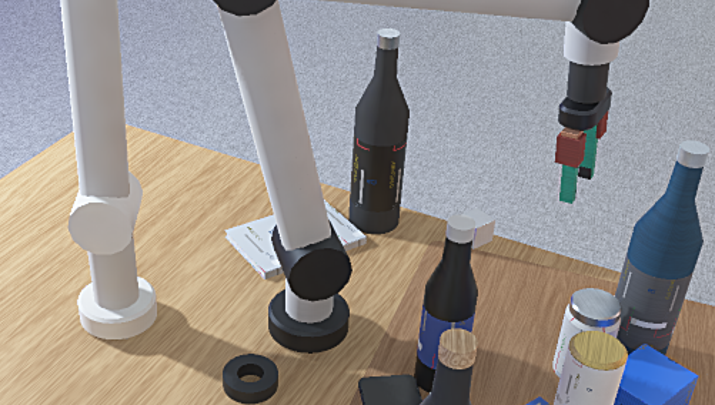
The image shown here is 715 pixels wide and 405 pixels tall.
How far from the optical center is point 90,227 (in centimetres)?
108.8

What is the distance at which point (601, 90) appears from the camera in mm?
1133

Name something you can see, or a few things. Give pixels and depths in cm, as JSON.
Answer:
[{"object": "bottle", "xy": [662, 257], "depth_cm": 108.8}, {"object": "box", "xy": [651, 397], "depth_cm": 105.4}]

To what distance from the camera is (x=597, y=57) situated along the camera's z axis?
1098mm

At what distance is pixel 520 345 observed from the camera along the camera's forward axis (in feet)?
3.993

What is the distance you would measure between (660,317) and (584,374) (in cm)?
29.5

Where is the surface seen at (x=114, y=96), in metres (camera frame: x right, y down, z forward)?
(-0.265, -0.116, 1.023)

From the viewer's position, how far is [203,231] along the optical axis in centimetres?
138.7

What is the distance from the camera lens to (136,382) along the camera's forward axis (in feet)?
3.665

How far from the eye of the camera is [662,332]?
45.26 inches

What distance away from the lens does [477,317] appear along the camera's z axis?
49.58 inches

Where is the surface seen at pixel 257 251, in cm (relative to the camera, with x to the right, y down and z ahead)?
(-14.2, 7.0, 133.3)
